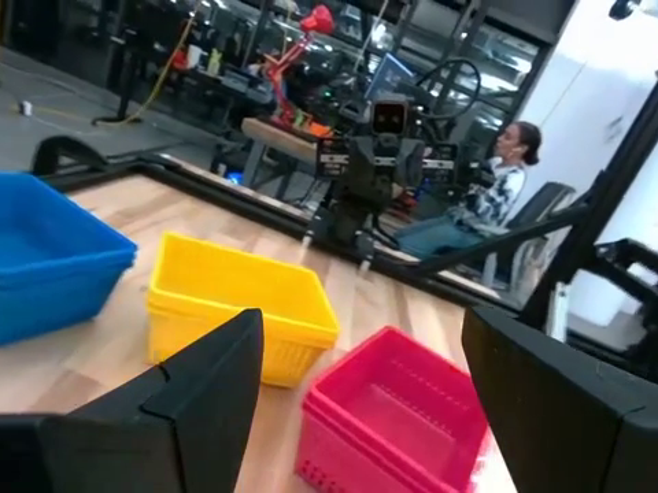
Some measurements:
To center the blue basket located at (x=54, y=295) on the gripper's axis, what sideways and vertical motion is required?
Left: 19.6 cm, then down: 7.8 cm.

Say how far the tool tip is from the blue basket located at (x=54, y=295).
About 27.7 cm.

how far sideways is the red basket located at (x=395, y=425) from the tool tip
Right: 5.1 cm.

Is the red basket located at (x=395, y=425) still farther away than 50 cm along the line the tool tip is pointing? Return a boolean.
False

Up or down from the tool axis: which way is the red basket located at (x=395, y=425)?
Down.

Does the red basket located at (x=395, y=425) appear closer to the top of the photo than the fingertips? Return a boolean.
False.

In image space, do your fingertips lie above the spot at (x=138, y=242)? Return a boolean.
False.

